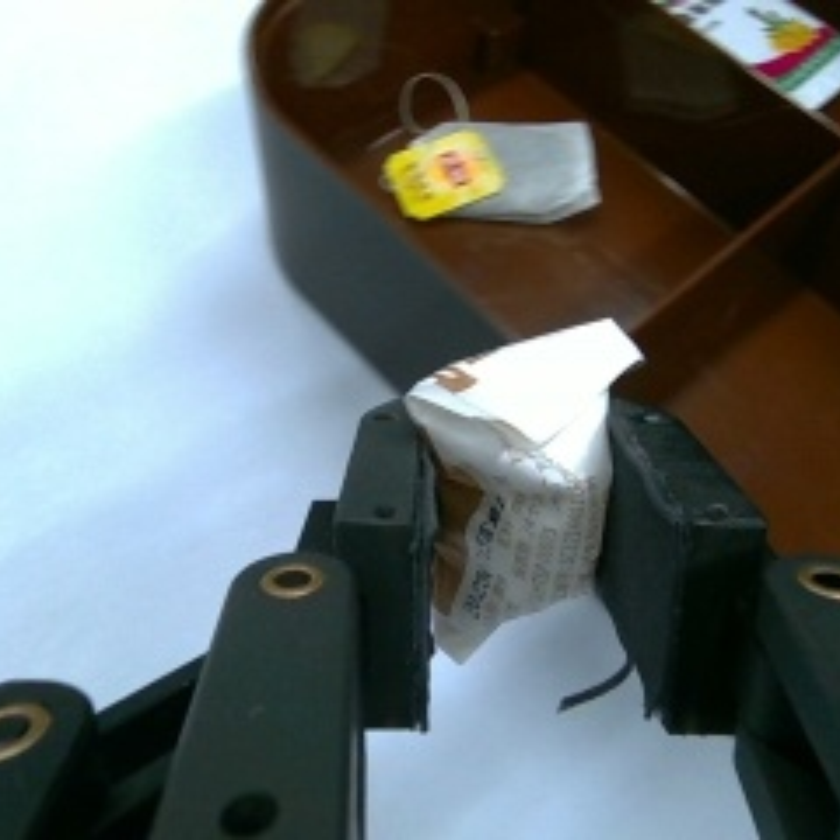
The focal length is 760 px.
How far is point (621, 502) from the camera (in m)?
0.086
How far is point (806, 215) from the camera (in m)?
0.211
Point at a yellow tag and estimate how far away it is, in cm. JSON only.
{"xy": [446, 173], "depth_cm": 23.6}
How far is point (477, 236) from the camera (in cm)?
23.6
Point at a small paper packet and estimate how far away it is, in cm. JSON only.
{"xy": [537, 467], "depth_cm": 8.4}
